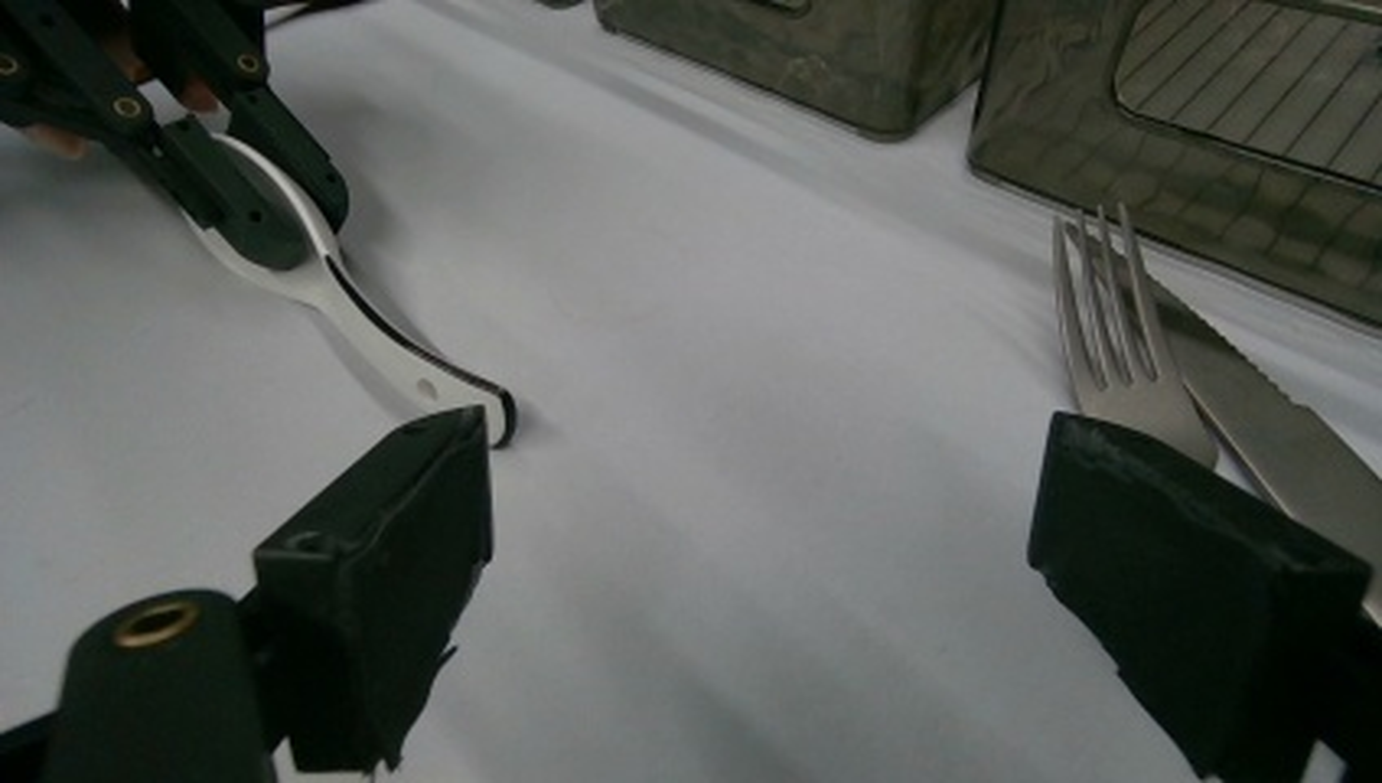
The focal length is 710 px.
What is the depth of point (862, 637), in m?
0.129
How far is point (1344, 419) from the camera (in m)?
0.147
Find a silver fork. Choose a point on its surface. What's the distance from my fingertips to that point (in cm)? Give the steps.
Where the fingertips would meet: at (746, 433), depth: about 11.2 cm
Silver fork: at (1126, 376), depth: about 15.7 cm
Forward = object depth - fingertip depth = 15.7 - 11.2 = 4.5 cm
Right of the fingertips: about 8.8 cm
Down from the fingertips: about -1.0 cm
Straight-line distance = sqrt(forward^2 + right^2 + down^2) = sqrt(4.5^2 + 8.8^2 + (-1.0)^2) = 9.9 cm
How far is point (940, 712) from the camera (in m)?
0.120
